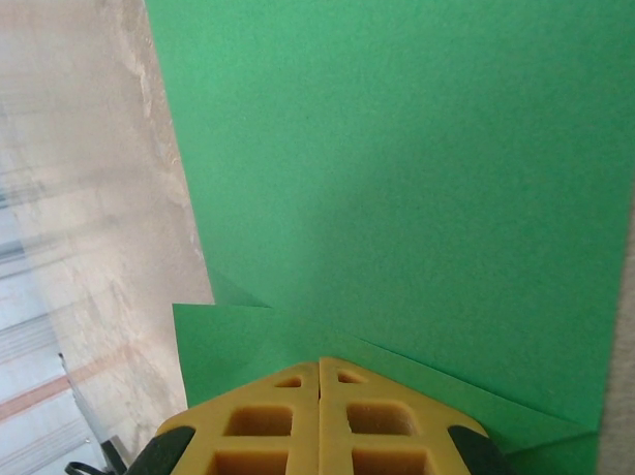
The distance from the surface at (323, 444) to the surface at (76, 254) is 271mm.
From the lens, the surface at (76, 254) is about 275mm away.
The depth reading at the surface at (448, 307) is 64mm.
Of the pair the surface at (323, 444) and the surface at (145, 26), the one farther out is the surface at (145, 26).
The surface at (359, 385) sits 78mm from the camera.
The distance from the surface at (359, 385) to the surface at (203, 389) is 61mm.
